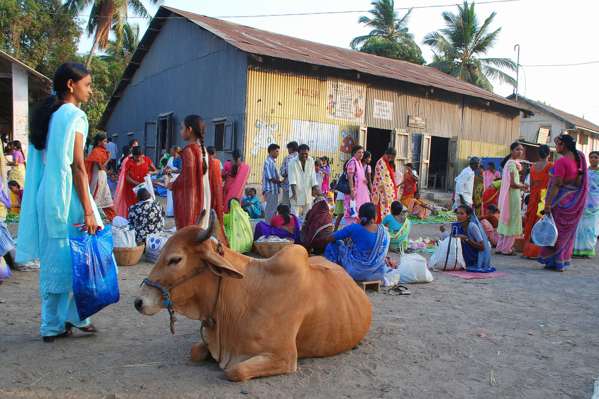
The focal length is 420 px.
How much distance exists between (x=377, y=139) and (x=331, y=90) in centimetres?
763

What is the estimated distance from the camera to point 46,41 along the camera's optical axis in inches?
811

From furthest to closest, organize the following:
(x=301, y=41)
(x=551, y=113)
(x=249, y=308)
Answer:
(x=551, y=113) → (x=301, y=41) → (x=249, y=308)

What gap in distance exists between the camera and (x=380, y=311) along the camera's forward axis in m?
4.29

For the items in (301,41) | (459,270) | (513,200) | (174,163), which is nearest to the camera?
(459,270)

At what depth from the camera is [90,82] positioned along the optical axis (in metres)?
3.18

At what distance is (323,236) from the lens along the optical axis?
6.61 m

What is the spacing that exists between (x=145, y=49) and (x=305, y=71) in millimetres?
9425

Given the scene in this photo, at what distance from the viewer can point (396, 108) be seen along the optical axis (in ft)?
52.5

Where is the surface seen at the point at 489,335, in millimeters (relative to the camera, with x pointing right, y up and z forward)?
(1704, -1223, 3734)

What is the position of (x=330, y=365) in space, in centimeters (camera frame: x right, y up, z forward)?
(22, -119, 299)

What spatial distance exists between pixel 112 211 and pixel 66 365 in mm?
5004

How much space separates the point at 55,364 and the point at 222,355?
1143mm

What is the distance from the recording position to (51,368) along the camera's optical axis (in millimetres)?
2760

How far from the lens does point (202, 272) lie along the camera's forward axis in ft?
8.72

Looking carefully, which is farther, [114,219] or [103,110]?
[103,110]

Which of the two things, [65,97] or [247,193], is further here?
[247,193]

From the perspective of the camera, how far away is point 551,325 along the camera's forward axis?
4047 millimetres

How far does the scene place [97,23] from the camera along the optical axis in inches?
920

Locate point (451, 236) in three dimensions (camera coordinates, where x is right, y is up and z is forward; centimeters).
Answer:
(232, -56, 634)

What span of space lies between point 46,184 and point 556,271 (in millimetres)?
6981

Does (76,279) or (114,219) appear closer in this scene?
(76,279)

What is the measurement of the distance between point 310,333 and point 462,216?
13.6 feet
